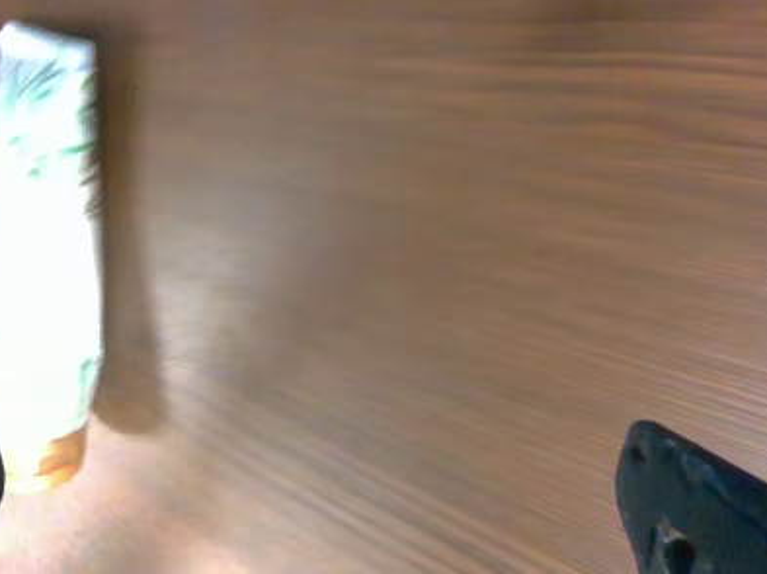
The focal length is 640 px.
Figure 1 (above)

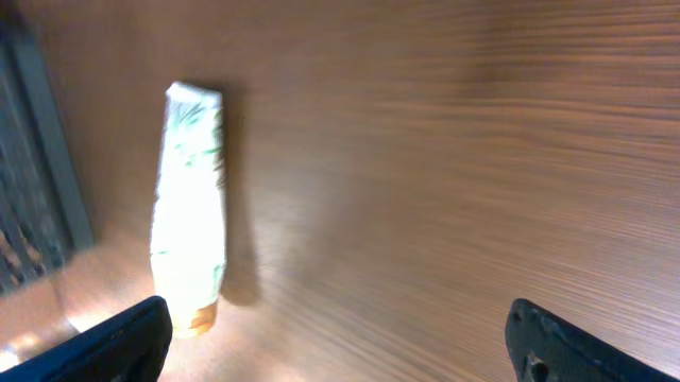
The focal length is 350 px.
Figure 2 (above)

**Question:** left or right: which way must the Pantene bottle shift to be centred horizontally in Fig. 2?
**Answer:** Right

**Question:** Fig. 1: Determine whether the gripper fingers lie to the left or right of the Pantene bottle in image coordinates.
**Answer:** Right

